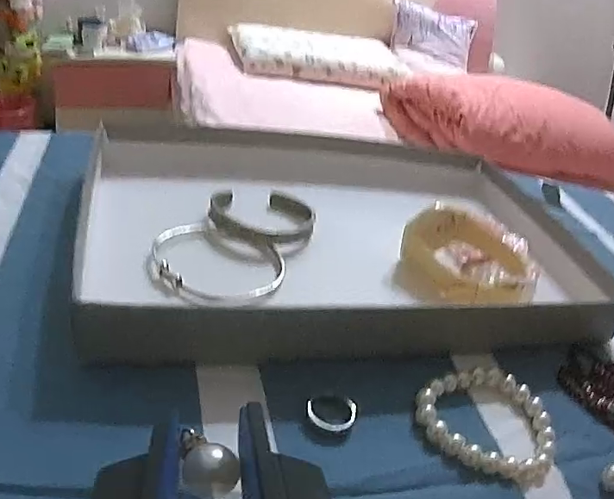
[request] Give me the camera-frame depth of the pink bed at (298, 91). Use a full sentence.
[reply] Along the camera's viewing axis, the pink bed at (298, 91) is 168.0cm out.
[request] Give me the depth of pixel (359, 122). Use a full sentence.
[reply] Along the camera's viewing axis, pixel (359, 122) is 154.6cm out.
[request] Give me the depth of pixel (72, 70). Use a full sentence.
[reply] Along the camera's viewing axis, pixel (72, 70) is 169.7cm out.
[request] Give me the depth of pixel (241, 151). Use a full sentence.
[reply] Along the camera's viewing axis, pixel (241, 151) is 38.2cm out.
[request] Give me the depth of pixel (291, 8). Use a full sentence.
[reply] Along the camera's viewing axis, pixel (291, 8) is 205.1cm out.
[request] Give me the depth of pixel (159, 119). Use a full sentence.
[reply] Along the camera's viewing axis, pixel (159, 119) is 188.8cm out.
